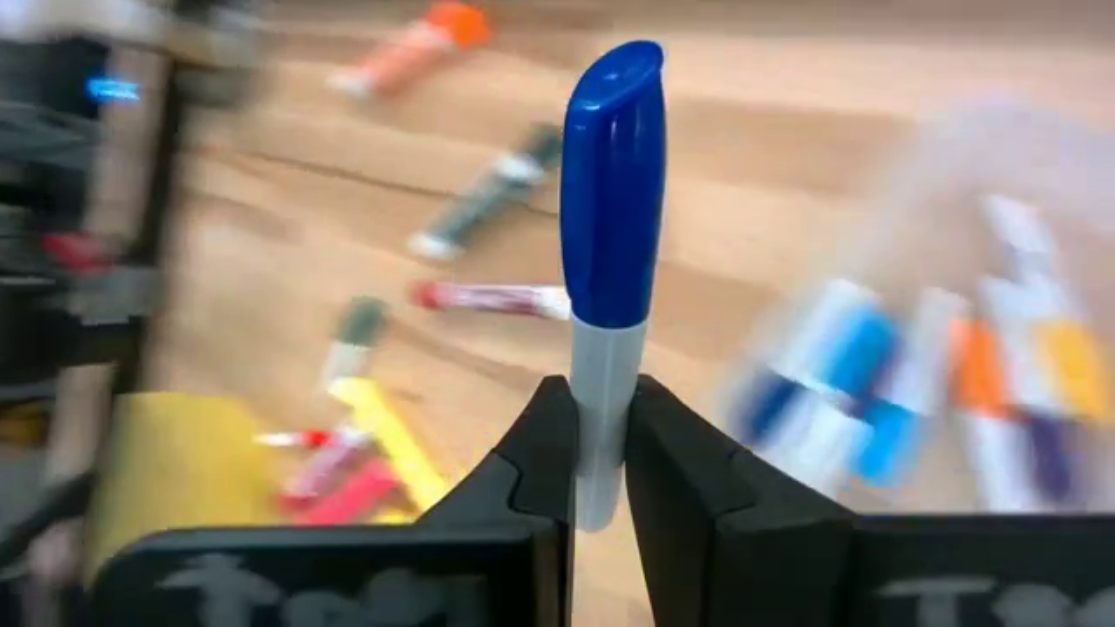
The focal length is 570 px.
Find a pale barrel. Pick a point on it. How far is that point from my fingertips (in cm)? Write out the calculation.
Where the fingertips would meet: at (608, 407), depth ~ 10.9 cm
Pale barrel: at (608, 208), depth ~ 7.3 cm
Ahead = object depth - fingertip depth = 7.3 - 10.9 = -3.6 cm
Right of the fingertips ~ -0.3 cm
Down from the fingertips ~ -3.2 cm
Total distance = sqrt(ahead**2 + right**2 + down**2) = sqrt((-3.6)**2 + (-0.3)**2 + (-3.2)**2) = 4.8 cm
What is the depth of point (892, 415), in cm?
23.4
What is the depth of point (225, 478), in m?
0.449
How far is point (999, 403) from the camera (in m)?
0.216
